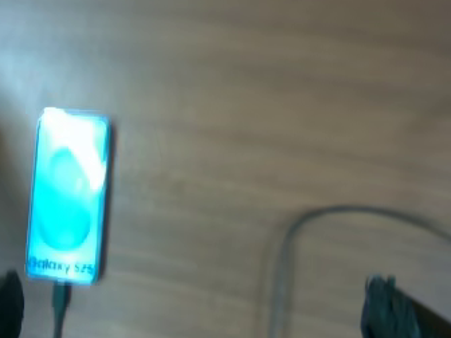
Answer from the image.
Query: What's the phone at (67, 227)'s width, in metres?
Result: about 0.072 metres
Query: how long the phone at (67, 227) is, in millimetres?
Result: about 151 millimetres
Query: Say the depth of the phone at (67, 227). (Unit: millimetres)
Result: about 388 millimetres
